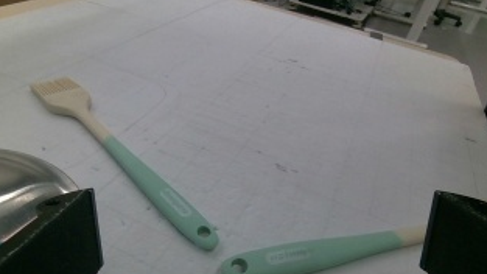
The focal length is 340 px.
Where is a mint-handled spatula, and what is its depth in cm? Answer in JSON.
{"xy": [283, 260], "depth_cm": 17.0}
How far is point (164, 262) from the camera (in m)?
0.169
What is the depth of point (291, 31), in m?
0.471
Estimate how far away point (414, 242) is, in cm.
19.9
